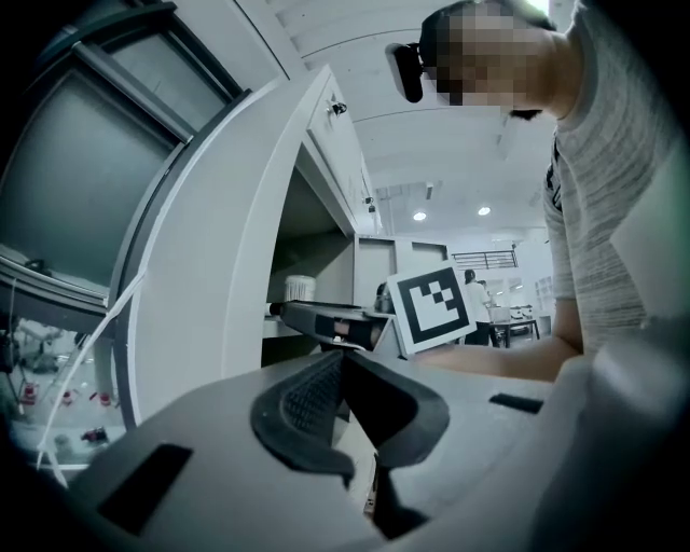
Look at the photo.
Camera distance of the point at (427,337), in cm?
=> Approx. 11.5 centimetres.
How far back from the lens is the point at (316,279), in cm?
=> Approx. 40.7 centimetres.
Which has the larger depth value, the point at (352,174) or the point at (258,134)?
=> The point at (352,174).
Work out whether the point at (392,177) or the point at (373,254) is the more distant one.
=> The point at (392,177).
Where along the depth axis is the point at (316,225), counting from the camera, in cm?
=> Approx. 38.9 centimetres.
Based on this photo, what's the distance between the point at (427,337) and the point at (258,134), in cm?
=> Approx. 26.2 centimetres.
